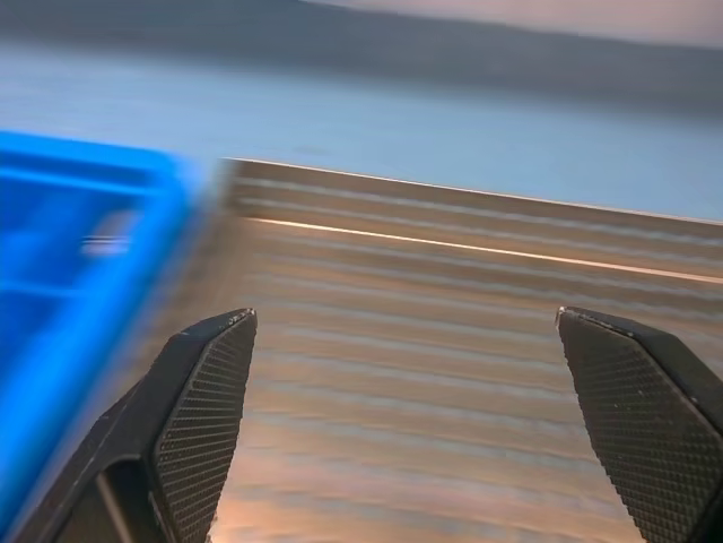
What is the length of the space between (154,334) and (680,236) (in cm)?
32.2

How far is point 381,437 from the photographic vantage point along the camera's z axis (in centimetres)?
20.7

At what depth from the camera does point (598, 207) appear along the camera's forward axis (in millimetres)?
270

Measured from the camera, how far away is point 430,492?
0.192 meters

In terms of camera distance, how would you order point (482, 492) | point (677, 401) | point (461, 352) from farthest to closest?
point (461, 352), point (482, 492), point (677, 401)

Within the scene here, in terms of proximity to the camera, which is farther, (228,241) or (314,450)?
(228,241)

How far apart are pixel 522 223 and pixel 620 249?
0.214 feet

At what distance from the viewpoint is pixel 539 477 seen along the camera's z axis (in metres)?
0.197

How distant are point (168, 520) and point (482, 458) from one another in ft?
0.563

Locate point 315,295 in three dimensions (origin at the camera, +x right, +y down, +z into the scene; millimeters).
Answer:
(-23, 14, 259)

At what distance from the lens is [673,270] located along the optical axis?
28.3cm

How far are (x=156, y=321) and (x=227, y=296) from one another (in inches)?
1.63

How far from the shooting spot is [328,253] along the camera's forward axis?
0.279m

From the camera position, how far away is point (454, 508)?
18.9cm

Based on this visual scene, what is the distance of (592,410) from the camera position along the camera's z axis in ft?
0.291

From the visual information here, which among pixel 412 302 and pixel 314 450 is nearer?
pixel 314 450

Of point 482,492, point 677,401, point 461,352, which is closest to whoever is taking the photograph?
point 677,401

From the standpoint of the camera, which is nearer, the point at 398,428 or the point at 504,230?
the point at 398,428

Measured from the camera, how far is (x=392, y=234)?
29.2 centimetres

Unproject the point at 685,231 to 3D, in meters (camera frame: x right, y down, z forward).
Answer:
(0.211, -0.025, 0.282)

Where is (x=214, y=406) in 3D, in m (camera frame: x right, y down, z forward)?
(-0.024, 0.023, 0.075)

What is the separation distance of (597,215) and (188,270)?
24.7 cm
